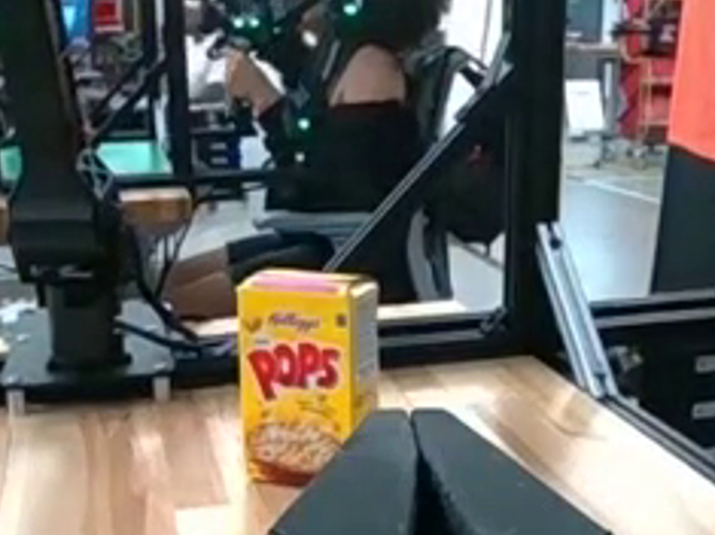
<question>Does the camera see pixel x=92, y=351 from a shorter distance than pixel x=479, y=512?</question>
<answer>No.</answer>
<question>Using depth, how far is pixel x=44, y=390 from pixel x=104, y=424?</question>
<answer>6.3 cm.</answer>
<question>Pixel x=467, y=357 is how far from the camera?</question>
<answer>81.7 cm.</answer>
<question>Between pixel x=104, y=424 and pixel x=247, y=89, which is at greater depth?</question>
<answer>Pixel x=247, y=89.</answer>
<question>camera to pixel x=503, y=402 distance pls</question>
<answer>72.3 cm.</answer>
